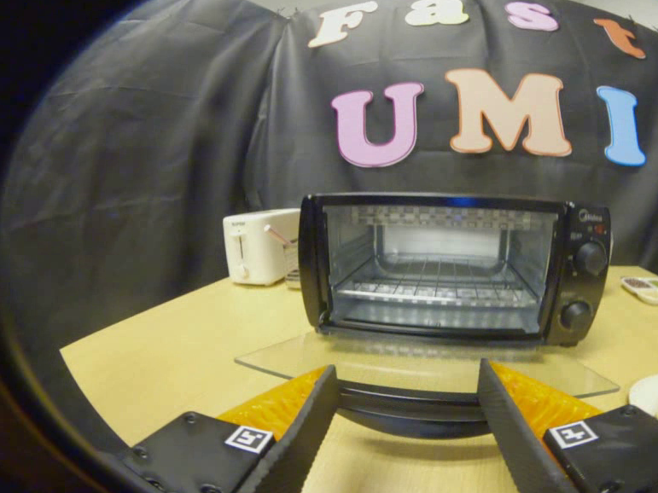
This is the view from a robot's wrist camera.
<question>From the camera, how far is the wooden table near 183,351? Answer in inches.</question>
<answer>13in</answer>
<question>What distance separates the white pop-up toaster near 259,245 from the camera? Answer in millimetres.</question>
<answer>550mm</answer>
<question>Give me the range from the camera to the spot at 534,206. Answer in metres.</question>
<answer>0.21m</answer>
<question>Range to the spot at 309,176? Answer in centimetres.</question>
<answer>89cm</answer>
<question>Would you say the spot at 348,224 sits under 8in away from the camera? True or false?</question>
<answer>false</answer>
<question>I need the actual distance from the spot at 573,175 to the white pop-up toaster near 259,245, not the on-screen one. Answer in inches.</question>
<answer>32in</answer>
